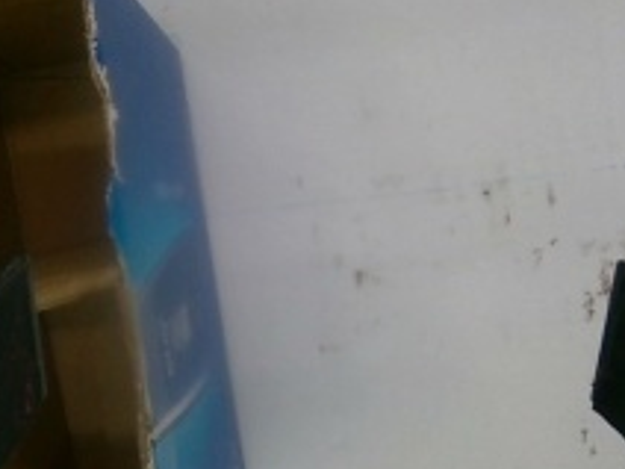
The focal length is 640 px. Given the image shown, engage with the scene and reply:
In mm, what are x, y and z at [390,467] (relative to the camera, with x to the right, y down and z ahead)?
(41, 125, 347)

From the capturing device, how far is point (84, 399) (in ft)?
1.092

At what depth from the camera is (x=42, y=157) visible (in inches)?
12.54

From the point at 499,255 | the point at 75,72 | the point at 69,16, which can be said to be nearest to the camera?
the point at 69,16

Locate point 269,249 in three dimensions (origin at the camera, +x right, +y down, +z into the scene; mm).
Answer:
(-23, 8, 333)

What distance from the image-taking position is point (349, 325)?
0.338m

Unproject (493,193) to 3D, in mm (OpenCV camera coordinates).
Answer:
(90, -21, 333)

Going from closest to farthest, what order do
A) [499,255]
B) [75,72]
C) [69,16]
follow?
[69,16] → [75,72] → [499,255]

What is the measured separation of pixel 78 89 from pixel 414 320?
8.23 inches

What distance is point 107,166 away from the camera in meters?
0.320

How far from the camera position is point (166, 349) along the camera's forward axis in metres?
0.203

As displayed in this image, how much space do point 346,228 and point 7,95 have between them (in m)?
0.187

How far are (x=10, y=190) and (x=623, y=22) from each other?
31.6 centimetres

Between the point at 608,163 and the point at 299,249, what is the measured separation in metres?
0.159

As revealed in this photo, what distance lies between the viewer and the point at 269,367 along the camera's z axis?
1.115 ft

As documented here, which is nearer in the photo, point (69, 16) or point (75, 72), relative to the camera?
point (69, 16)

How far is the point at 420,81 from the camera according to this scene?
1.072ft

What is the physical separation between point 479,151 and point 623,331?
0.801 feet

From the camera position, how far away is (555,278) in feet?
1.108

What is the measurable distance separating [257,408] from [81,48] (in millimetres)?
203

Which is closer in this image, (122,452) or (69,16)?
(69,16)

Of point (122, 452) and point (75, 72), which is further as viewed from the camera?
point (122, 452)

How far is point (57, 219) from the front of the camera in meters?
0.322
